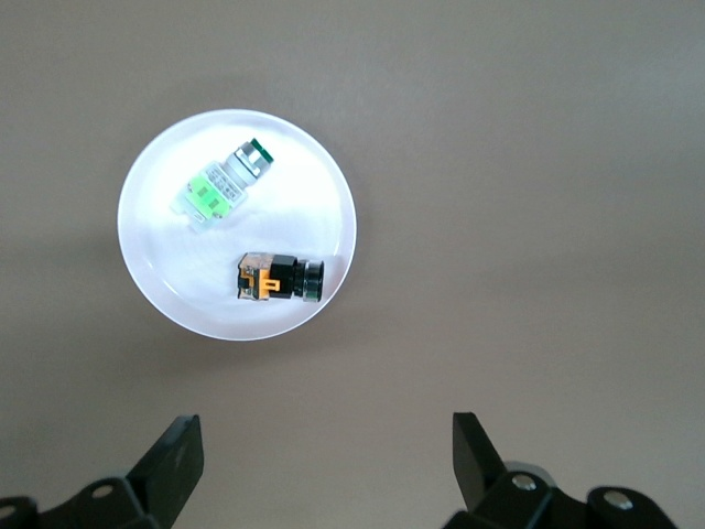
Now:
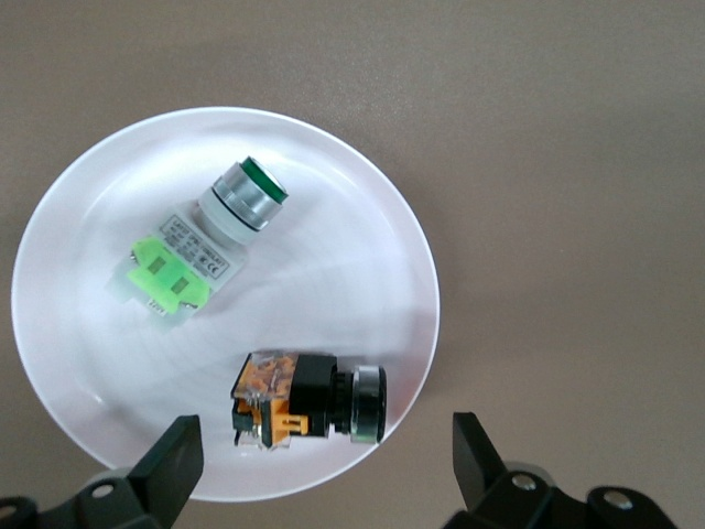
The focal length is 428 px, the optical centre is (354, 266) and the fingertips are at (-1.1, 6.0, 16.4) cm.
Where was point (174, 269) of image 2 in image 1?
[212, 194]
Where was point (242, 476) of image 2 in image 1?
[241, 325]
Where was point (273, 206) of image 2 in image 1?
[267, 165]
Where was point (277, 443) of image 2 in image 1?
[261, 297]
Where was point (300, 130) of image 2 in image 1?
[282, 125]
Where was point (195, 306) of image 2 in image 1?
[220, 217]
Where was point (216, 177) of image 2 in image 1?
[236, 147]
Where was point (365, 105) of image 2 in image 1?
[318, 114]
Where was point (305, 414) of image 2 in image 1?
[278, 279]
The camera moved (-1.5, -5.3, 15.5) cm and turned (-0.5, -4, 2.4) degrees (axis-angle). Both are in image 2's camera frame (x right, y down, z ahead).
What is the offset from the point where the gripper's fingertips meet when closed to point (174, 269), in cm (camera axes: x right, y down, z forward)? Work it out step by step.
In image 1: (212, 194)
Lens distortion: small
Corrected for the turn = (212, 194) rotated by (0.5, 4, -2.4) degrees = (241, 197)
Shift in y = 197 - 269 = -72 px
Pixels from centre = 197 - 266 = -69 px
Depth = (focal length · move down - pixels from centre · move ahead) / shift = (428 · (-5.3) - (-69) · 15.5) / (-72) = (-2268.4 - (-1069.5)) / (-72) = -1198.9 / (-72) = 16.7 cm
Right of the camera = (x - centre x) · depth / focal length = (174 - 354) · 16.7 / 428 = -7.0 cm
Down from the camera = (y - centre y) · depth / focal length = (269 - 266) · 16.7 / 428 = 0.1 cm
Offset = (right, down, depth) - fingertips = (-7.0, 0.1, 16.7) - (-1.1, 6.0, 16.4) = (-5.9, -5.9, 0.3) cm
Is that point where the fingertips would close? no
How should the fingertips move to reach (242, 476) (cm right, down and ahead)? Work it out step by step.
In image 1: (241, 325)
Lens distortion: small
Corrected for the turn = (241, 325) rotated by (0.5, 4, -2.4) degrees = (275, 324)
Shift in y = 324 - 476 = -152 px
Pixels from centre = 324 - 266 = 58 px
Depth = (focal length · move down - pixels from centre · move ahead) / shift = (428 · (-5.3) - 58 · 15.5) / (-152) = (-2268.4 - 899) / (-152) = -3167.4 / (-152) = 20.8 cm
Right of the camera = (x - centre x) · depth / focal length = (242 - 354) · 20.8 / 428 = -5.4 cm
Down from the camera = (y - centre y) · depth / focal length = (476 - 266) · 20.8 / 428 = 10.2 cm
Offset = (right, down, depth) - fingertips = (-5.4, 10.2, 20.8) - (-1.1, 6.0, 16.4) = (-4.3, 4.2, 4.4) cm
Is that point where the fingertips would close? no
